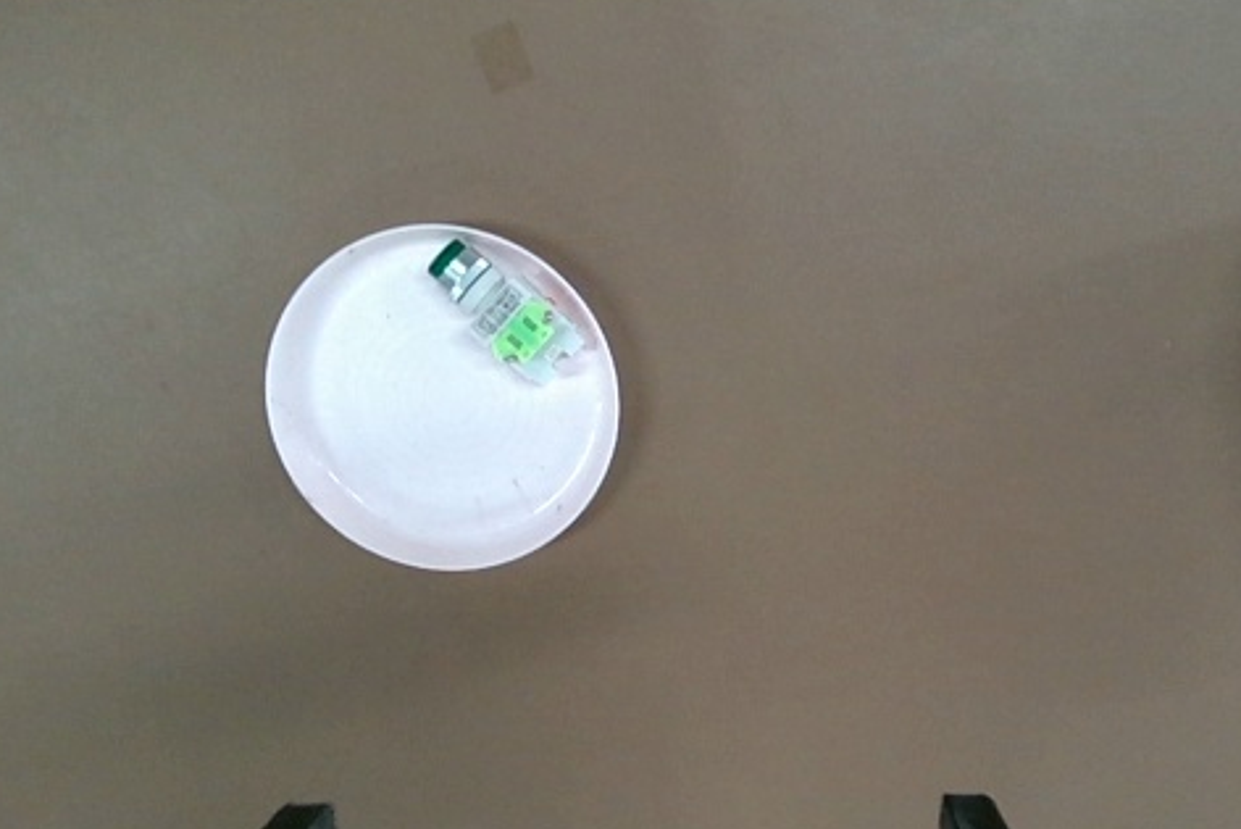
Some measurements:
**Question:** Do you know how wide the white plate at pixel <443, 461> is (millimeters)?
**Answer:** Close to 185 millimeters.

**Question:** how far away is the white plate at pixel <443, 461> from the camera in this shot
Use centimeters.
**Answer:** Depth: 55.9 centimeters.

